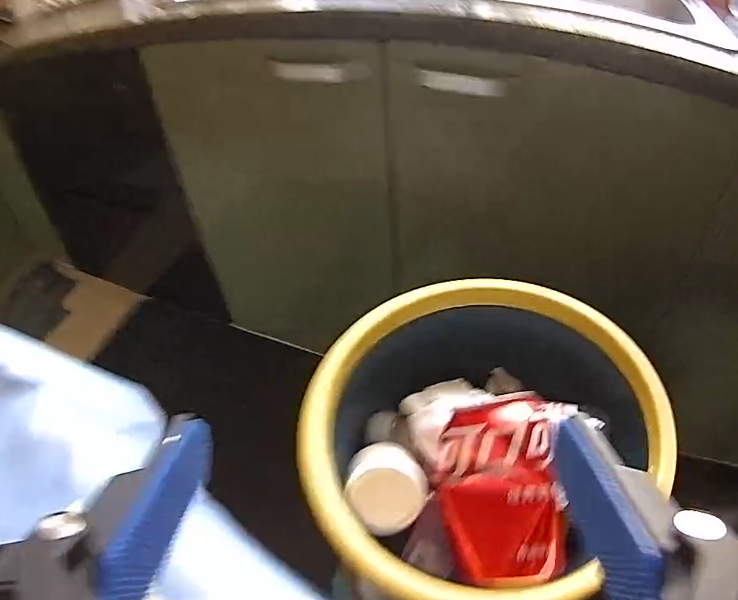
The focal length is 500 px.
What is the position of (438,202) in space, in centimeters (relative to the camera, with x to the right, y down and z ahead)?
(9.0, -12.6, 63.9)

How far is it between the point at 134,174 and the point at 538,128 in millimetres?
725

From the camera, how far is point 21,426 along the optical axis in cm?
24.2

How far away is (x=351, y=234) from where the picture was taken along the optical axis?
2.458 feet

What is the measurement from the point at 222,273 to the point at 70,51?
53.0 centimetres

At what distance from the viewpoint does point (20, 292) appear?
1365mm

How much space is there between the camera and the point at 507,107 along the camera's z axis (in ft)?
1.642

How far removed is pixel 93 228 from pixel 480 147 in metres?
0.963

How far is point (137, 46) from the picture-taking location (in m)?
0.625

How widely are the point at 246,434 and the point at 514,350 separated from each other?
760 mm

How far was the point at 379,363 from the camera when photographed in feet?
1.145

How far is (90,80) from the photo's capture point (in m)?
0.715

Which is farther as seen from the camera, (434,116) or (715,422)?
(715,422)

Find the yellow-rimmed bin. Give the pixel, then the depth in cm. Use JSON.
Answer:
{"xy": [655, 401], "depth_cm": 28.0}

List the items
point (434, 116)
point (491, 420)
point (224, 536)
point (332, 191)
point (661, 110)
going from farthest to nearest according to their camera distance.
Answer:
point (332, 191), point (434, 116), point (661, 110), point (491, 420), point (224, 536)

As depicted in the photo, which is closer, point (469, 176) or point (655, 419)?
point (655, 419)

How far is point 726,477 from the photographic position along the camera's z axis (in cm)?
79.7

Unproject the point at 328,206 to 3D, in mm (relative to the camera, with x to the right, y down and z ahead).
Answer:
(-59, -136, 726)
